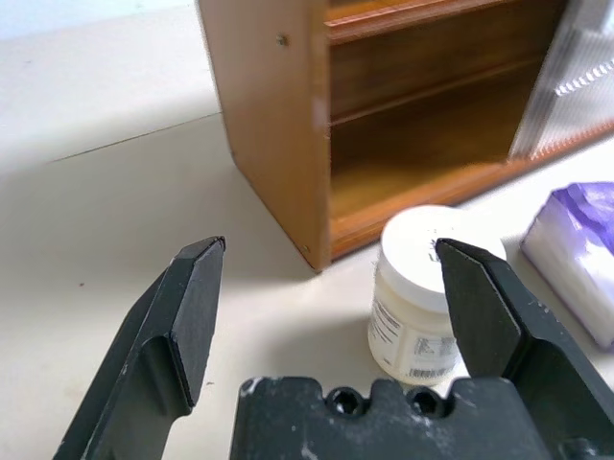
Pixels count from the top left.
Need to know the nearer one: pixel (423, 288) or pixel (308, 215).
=> Pixel (423, 288)
Compare the depth of pixel (327, 332) and pixel (468, 332); which is closer to the camera?
=> Pixel (468, 332)
Depth ordering question: pixel (100, 390) in front of pixel (286, 237) relative to the camera? True or false?
=> True
At what distance from the camera does pixel (564, 307) appear (cm)?
=> 22.3 centimetres
Compute the norm of the vector from pixel (100, 390) to pixel (564, 307). Give it in cm.
=> 24.9 centimetres
distance pixel (327, 332) and pixel (468, 332)
Give it in cm.
=> 12.6 centimetres
